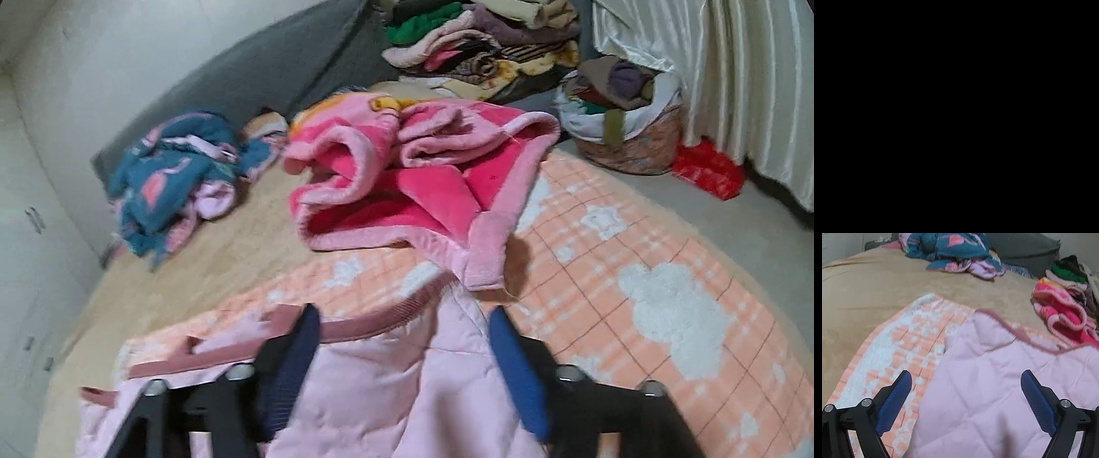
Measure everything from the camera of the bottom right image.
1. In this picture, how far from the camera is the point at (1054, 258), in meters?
1.366
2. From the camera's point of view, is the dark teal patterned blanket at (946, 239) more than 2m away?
No.
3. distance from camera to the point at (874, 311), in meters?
0.394
